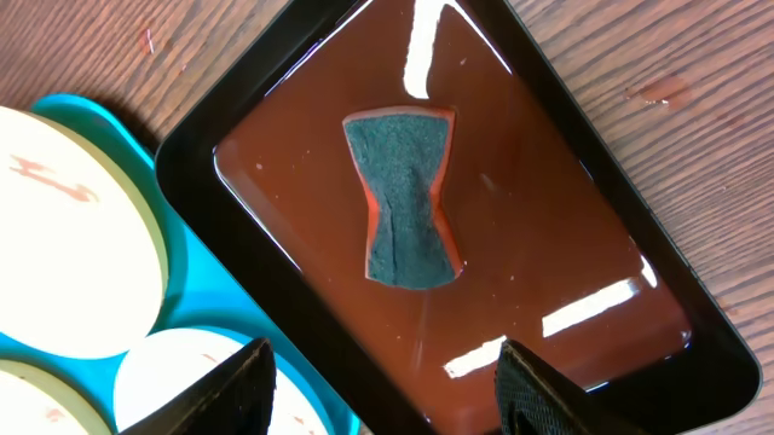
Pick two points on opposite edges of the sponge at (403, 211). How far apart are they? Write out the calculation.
Physical span ~ 9.0 cm
Edge pixels: (397, 106), (408, 287)
Apparent span = sqrt((408 - 397)**2 + (287 - 106)**2) = 181 px
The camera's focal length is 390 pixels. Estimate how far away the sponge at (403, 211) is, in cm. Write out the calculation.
Depth = focal length * physical span / apparent span = 390 * 9.0 / 181 = 19.4 cm
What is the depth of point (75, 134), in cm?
23.9
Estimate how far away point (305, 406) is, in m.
0.269
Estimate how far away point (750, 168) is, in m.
0.183
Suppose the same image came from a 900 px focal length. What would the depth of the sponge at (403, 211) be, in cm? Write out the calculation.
Depth = focal length * physical span / apparent span = 900 * 9.0 / 181 = 44.8 cm
